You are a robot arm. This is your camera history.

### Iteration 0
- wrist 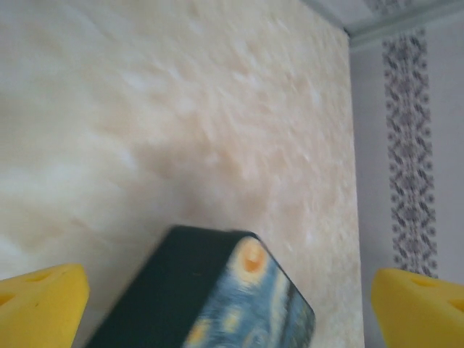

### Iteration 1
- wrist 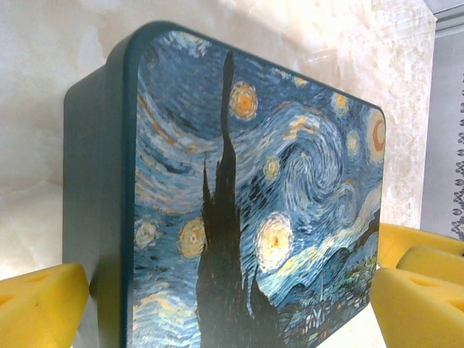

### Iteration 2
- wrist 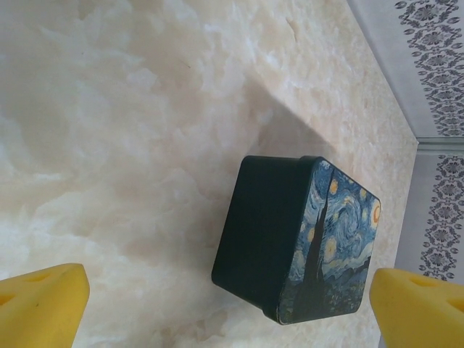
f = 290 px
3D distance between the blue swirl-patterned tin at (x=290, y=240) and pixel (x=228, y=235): 6 centimetres
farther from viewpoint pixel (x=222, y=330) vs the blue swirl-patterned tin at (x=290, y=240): Pixel (x=222, y=330)
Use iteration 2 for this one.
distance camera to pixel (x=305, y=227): 21 centimetres
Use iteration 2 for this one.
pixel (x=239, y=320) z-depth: 29 centimetres
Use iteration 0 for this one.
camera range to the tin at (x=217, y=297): 15 centimetres
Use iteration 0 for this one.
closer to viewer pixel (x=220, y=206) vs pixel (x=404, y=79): Pixel (x=220, y=206)
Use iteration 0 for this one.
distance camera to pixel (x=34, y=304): 7 centimetres
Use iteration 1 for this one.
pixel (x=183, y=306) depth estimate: 8 centimetres
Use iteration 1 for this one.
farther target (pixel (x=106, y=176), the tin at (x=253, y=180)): The tin at (x=253, y=180)
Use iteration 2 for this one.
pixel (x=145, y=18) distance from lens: 19 centimetres
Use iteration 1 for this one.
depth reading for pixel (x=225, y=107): 9 centimetres
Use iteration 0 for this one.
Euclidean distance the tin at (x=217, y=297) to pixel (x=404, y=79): 56 centimetres
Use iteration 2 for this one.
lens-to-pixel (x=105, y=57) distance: 17 centimetres
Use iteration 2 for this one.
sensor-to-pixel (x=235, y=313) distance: 28 centimetres
